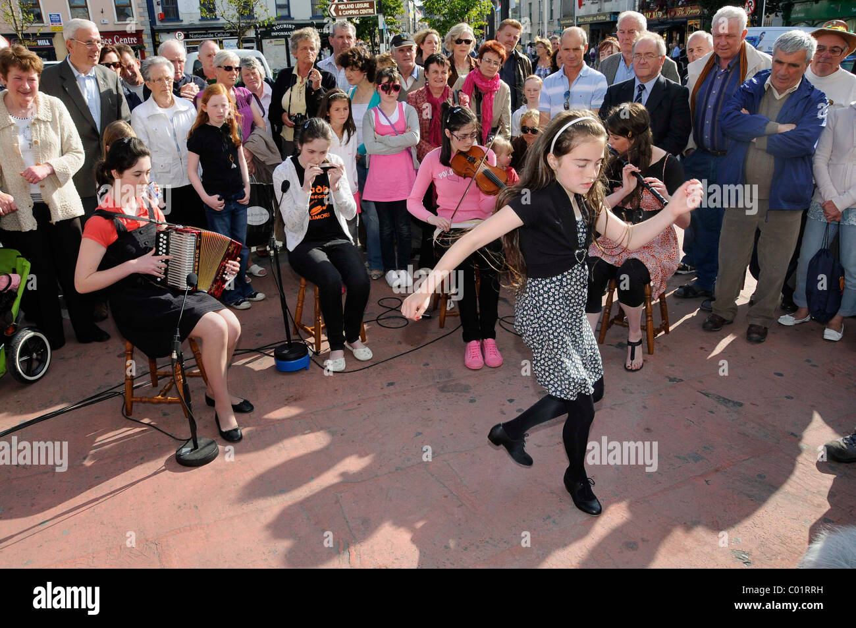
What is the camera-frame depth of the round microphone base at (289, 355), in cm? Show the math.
Edge pixels: (274, 357), (310, 357)
Actual size parallel to the image plane ≈ 25.8 cm
Size in the image = 310 − 274 = 36 px
Focal length ≈ 610 px
Distance = focal length × actual size / size in the image = 610 × 25.8 / 36 = 437.2 cm
